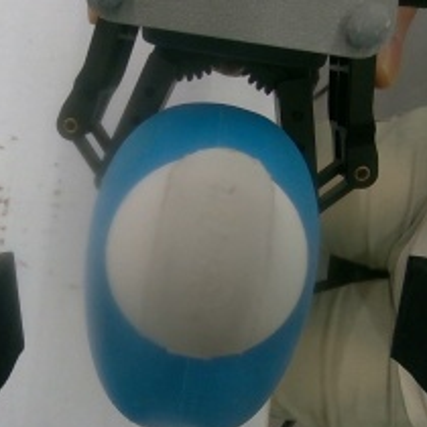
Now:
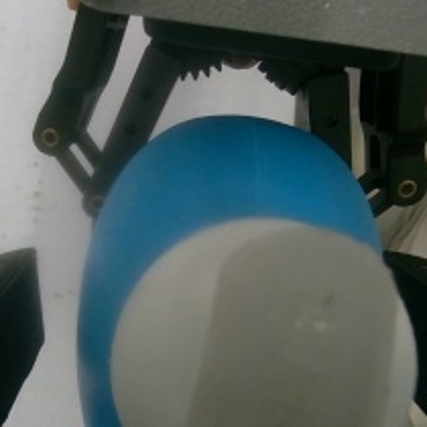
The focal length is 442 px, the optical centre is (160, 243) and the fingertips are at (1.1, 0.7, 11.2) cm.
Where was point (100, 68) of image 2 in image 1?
[113, 71]
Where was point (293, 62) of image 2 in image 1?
[258, 63]
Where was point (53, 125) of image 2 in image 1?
[73, 115]
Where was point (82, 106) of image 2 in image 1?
[97, 102]
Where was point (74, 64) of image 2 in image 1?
[92, 65]
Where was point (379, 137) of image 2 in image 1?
[339, 130]
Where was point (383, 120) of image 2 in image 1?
[341, 116]
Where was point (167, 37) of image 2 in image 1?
[169, 44]
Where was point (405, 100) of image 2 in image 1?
[356, 97]
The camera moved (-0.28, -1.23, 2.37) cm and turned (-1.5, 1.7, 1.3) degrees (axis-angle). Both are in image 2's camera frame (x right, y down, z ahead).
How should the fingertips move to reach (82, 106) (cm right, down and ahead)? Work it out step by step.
Match in image 1: (97, 102)
Lens distortion: small, but the point shifts too little to triangulate reliably
Estimated depth ≈ 12.2 cm
Right of the camera = (x - centre x) · depth / focal length = (82 - 160) · 12.2 / 442 = -2.2 cm
Down from the camera = (y - centre y) · depth / focal length = (106 - 243) · 12.2 / 442 = -3.8 cm
From the fingertips = (right, down, depth) - fingertips = (-2.2, -3.8, 12.2) - (1.1, 0.7, 11.2) = (-3.3, -4.5, 1.0) cm
Would closing now pinch that exact spot? no
